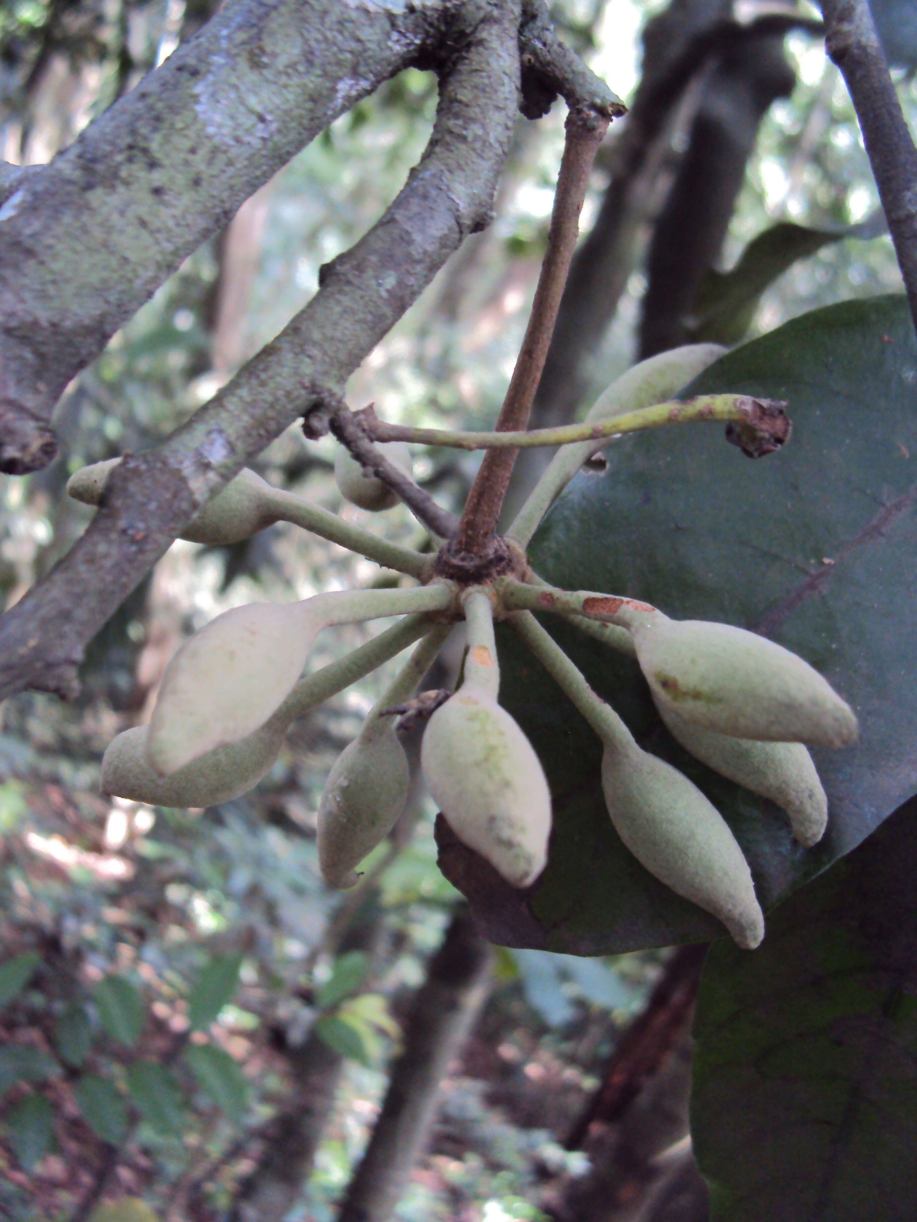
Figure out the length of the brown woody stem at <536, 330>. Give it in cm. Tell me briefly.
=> Maybe 5.8 centimeters.
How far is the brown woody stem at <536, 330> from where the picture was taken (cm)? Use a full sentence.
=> The camera is 20.6 centimeters from the brown woody stem at <536, 330>.
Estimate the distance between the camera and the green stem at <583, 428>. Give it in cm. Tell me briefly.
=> Roughly 19.0 centimeters.
